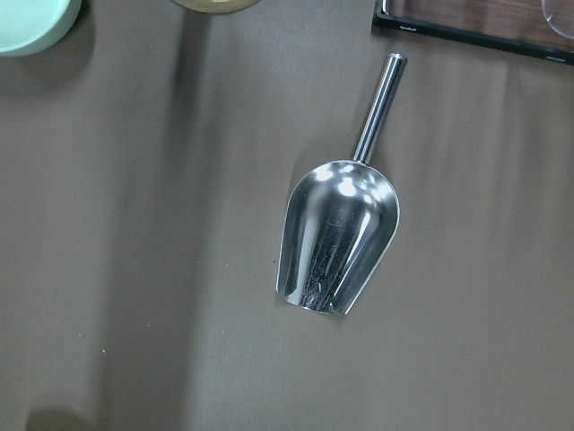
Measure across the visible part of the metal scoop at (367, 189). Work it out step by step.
True size ≈ 7.6 cm
Edge pixels: (320, 166), (398, 205)
Size in pixels = √((398 - 320)² + (205 - 166)²) = 87 px
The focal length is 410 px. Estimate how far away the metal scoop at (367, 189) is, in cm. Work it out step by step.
Depth = focal length · true size / size in pixels = 410 · 7.6 / 87 = 35.8 cm
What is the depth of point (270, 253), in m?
0.398
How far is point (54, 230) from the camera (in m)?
0.388
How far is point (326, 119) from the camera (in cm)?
39.6
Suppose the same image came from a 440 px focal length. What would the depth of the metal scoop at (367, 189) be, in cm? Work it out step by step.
Depth = focal length · true size / size in pixels = 440 · 7.6 / 87 = 38.4 cm
